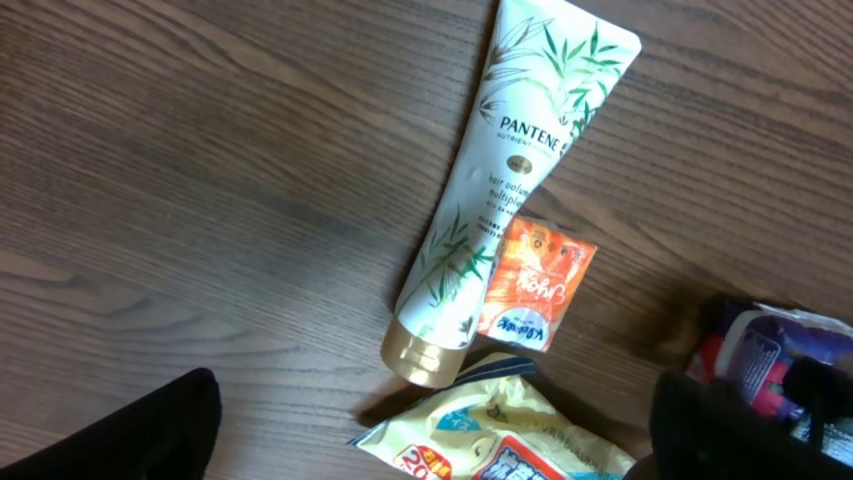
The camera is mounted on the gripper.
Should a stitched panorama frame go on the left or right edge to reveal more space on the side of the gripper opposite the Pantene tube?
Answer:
left
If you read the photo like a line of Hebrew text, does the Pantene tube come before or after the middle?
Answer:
before
